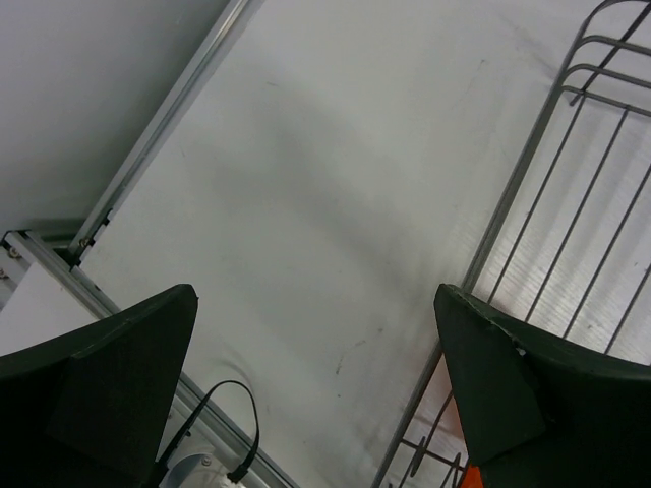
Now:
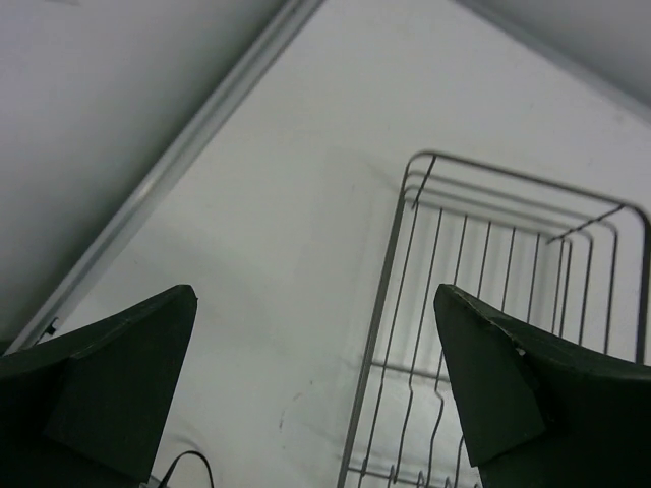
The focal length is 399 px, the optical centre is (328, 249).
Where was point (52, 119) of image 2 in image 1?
out of view
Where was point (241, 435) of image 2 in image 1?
[289, 372]
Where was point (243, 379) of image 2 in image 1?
[296, 311]
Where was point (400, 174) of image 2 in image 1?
[565, 42]
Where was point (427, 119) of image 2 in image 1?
out of view
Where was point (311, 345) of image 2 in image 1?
[384, 285]
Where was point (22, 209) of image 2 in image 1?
[59, 79]
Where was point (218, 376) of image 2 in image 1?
[268, 302]
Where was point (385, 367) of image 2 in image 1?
hidden
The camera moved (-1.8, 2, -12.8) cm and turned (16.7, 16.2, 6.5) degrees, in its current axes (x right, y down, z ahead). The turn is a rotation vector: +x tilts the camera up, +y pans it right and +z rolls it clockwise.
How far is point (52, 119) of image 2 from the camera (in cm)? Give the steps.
Same point in image 1: out of view, so can't triangulate
Depth ≈ 39.8 cm
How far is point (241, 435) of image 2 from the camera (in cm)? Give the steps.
Same point in image 1: (289, 372)
Lens distortion: small
Corrected for the turn = (289, 372) rotated by (-16.7, -16.2, -6.5) degrees = (177, 545)
Parallax in y = 545 - 435 = 110 px
Pixels from centre = 545 - 249 = 296 px
Depth = (focal length · move down - pixels from centre · move ahead) / parallax = (399 · 2 - 296 · (-12.8)) / 110 = (798 - (-3788.8)) / 110 = 4586.8 / 110 = 41.7 cm
